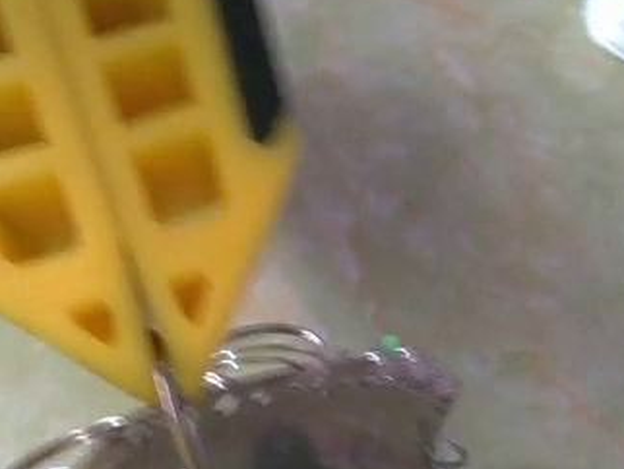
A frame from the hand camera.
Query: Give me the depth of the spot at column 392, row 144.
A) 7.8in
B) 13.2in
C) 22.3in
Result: B
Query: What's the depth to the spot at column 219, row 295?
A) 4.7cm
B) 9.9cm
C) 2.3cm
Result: B
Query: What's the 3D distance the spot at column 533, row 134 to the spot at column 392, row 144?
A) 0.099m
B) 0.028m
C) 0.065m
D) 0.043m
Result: C
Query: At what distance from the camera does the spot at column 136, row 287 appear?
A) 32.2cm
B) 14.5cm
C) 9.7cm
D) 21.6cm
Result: C
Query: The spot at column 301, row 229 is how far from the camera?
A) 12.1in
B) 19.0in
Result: A
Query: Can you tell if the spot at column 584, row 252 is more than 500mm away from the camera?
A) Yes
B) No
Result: B
